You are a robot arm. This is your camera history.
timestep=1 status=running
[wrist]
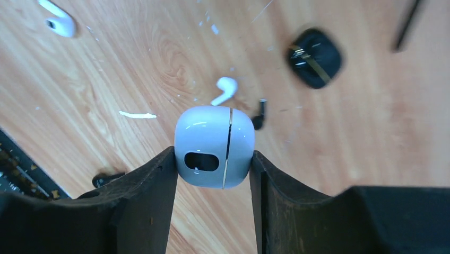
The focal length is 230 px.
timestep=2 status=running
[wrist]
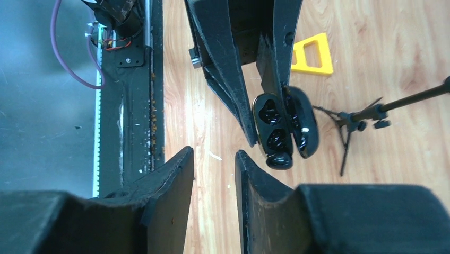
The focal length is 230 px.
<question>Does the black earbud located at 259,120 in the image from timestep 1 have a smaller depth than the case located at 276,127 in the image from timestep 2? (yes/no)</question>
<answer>No.</answer>
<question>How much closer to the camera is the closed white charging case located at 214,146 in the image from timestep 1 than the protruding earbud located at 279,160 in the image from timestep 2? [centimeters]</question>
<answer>5cm.</answer>
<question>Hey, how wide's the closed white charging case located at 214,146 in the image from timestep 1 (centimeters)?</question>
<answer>Approximately 4cm.</answer>
